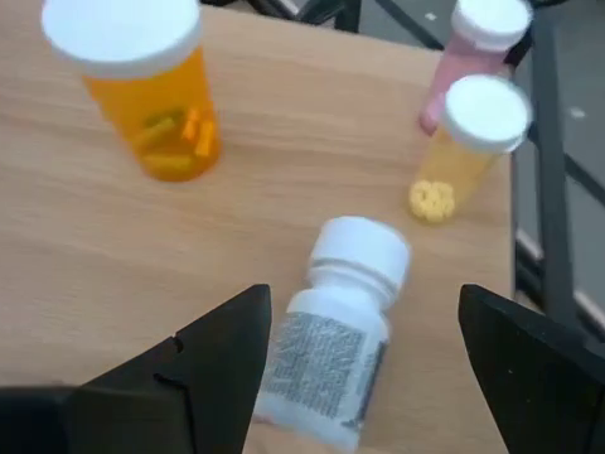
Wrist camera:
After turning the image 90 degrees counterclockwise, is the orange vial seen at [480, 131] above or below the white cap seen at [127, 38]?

above

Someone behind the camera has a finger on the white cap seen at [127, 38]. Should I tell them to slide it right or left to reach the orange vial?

right

